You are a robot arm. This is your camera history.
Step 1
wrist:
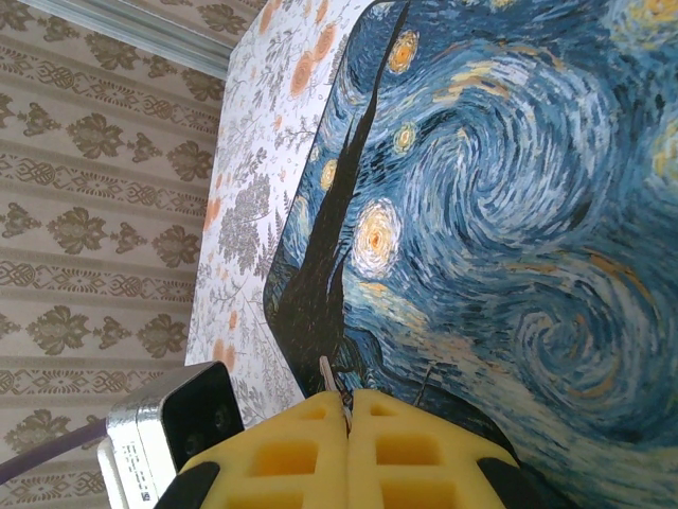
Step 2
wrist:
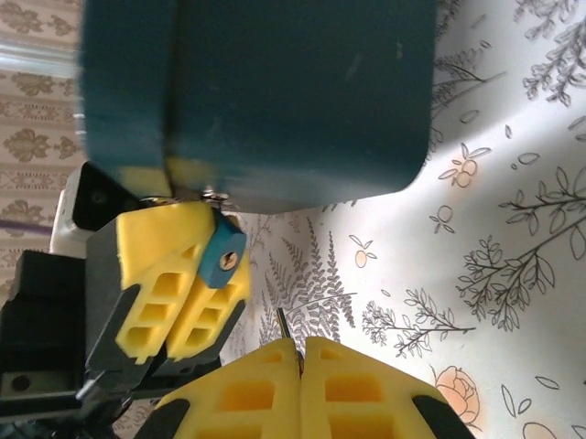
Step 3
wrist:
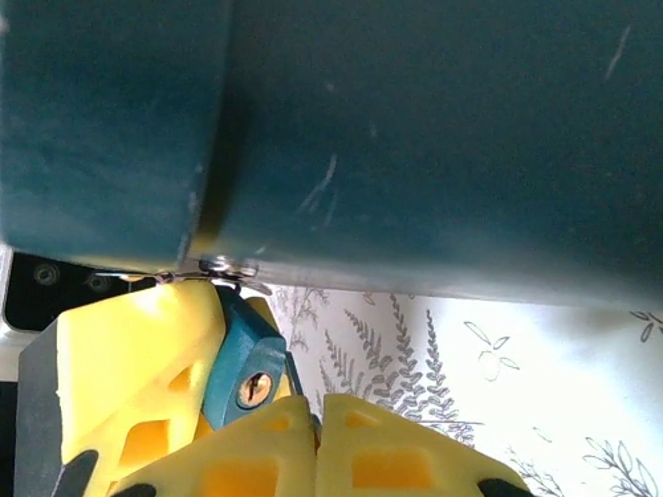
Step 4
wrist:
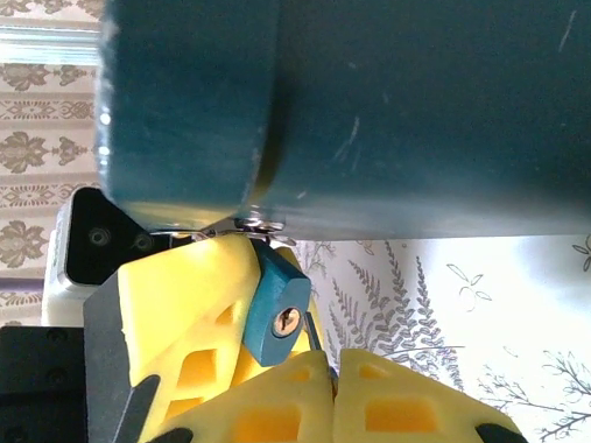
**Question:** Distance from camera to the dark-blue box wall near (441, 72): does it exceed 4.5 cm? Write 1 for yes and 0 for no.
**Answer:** 1

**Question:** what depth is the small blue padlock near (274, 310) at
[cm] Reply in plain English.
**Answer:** Estimated at 10.9 cm.

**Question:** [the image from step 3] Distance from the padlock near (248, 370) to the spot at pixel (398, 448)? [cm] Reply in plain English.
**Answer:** Approximately 3.8 cm.

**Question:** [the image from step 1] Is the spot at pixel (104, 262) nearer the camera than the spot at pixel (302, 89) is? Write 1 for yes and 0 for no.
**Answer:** 0

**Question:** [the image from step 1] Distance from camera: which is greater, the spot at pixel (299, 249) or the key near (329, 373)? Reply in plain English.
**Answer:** Looks like the spot at pixel (299, 249).

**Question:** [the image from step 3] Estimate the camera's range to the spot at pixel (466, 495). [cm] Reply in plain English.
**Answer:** 6.2 cm.

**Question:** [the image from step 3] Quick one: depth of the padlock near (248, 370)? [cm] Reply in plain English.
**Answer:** Roughly 10.2 cm.

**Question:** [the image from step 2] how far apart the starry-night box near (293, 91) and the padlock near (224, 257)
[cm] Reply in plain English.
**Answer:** Around 7.9 cm.

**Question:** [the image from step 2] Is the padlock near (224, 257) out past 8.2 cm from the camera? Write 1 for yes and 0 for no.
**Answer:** 1

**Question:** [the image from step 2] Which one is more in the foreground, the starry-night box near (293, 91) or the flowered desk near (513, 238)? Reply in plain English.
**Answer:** That would be the starry-night box.

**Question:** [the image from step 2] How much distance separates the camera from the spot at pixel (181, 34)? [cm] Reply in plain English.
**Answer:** Close to 6.3 cm.

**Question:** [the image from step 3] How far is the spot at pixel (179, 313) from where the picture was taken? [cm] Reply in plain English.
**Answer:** I'd say 10.6 cm.

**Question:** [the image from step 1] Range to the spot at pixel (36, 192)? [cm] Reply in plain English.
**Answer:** I'd say 56.4 cm.

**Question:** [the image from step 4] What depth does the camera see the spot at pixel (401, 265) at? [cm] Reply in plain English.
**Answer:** I'd say 18.1 cm.

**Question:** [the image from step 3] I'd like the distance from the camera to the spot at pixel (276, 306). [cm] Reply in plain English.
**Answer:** Close to 33.5 cm.

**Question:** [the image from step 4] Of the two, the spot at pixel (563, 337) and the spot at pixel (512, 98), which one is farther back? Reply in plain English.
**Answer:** The spot at pixel (563, 337) is farther.

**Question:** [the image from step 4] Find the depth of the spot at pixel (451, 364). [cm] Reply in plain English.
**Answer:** That's 15.3 cm.

